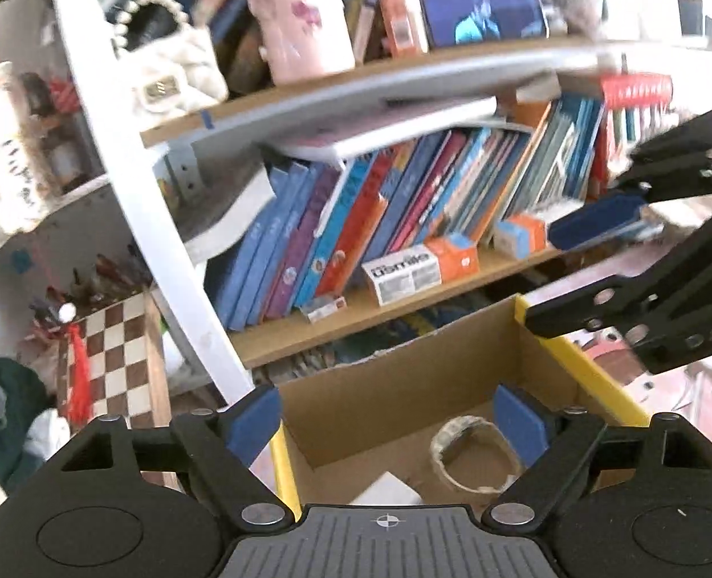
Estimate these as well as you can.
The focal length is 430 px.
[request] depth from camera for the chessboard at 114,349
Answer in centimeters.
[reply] about 44.2 centimeters
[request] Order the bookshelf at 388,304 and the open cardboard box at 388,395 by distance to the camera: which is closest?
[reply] the open cardboard box
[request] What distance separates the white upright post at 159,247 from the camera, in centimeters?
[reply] about 40.3 centimeters
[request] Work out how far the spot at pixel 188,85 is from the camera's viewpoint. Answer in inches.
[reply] about 14.2 inches
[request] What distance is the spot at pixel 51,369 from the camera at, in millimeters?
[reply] about 502 millimeters
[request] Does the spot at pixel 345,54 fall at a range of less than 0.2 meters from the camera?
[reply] nope
